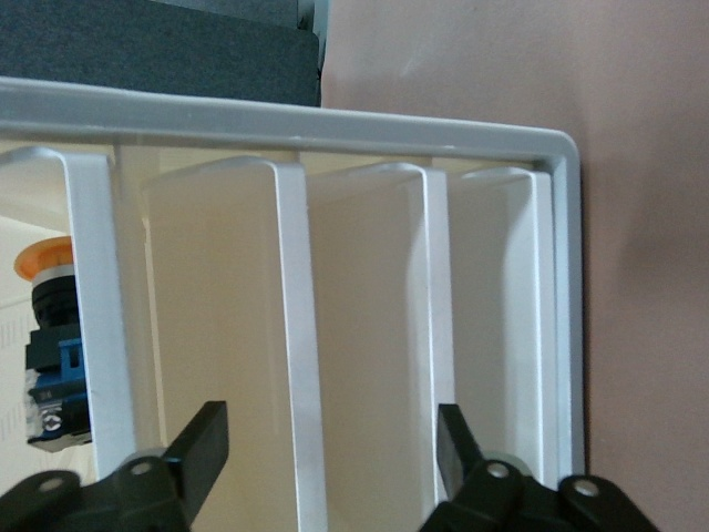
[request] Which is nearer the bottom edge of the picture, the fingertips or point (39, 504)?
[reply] Point (39, 504)
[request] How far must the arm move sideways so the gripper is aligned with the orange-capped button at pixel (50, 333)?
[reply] Left 10.0 centimeters
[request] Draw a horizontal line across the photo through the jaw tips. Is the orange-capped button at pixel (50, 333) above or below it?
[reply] Above
